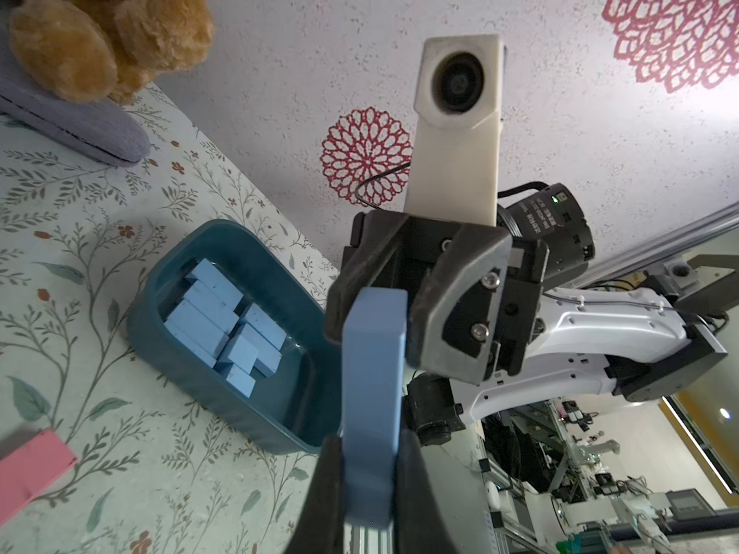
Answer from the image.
The spot at pixel (236, 378): more than 60 cm from the lens or not? Reply YES or NO.
NO.
is the spot at pixel (554, 174) further away than 40 cm from cam
Reply YES or NO.
YES.
Compare the depth of the spot at pixel (190, 99) and the spot at pixel (424, 133); which is closer to the camera?
The spot at pixel (424, 133).
Of the spot at pixel (373, 430) and the spot at pixel (128, 59), which sits deeper in the scene?
The spot at pixel (128, 59).
quick q: the spot at pixel (114, 518) under 50 cm from the cam? Reply YES or NO.
YES.
